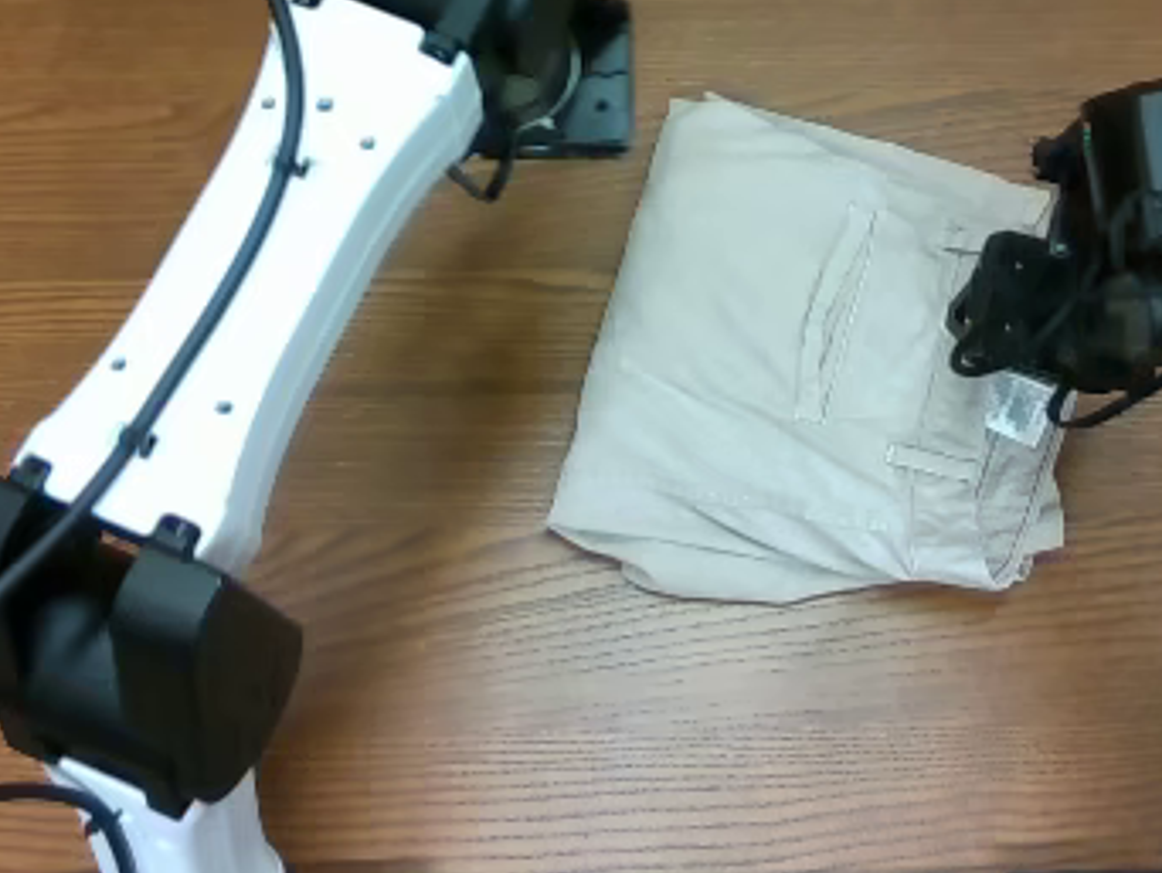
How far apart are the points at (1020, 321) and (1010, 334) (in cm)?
0.9
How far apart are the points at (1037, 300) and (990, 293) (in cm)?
2.4
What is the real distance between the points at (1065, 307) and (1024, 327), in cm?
3.3
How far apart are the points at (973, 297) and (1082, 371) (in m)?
0.082
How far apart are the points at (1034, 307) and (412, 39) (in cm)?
40.0
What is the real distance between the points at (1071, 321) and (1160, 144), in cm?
10.8
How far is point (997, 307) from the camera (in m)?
0.769
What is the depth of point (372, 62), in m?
0.481
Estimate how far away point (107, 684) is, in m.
0.473
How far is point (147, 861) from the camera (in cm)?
56.4
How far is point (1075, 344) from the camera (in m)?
0.745
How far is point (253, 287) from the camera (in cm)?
45.5
